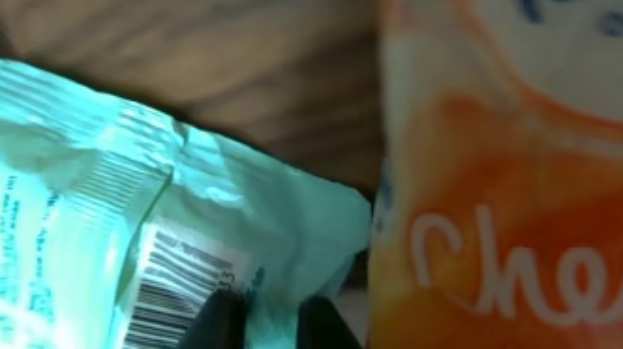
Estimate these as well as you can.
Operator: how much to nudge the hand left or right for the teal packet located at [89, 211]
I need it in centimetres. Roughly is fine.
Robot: Left by 3 centimetres
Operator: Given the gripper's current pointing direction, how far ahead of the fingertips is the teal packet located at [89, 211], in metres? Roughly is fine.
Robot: ~0.01 metres
